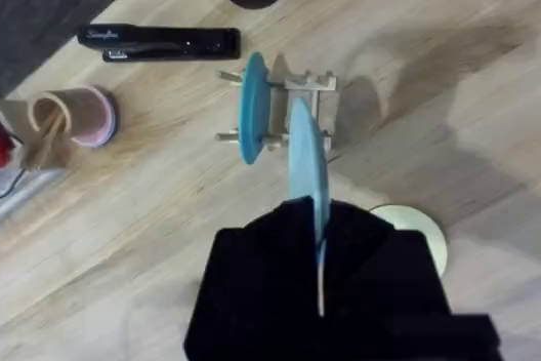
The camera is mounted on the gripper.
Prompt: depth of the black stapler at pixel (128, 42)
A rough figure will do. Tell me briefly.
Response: Somewhere near 42 cm.

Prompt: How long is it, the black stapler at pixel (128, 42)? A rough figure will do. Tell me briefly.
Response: I'd say 18 cm.

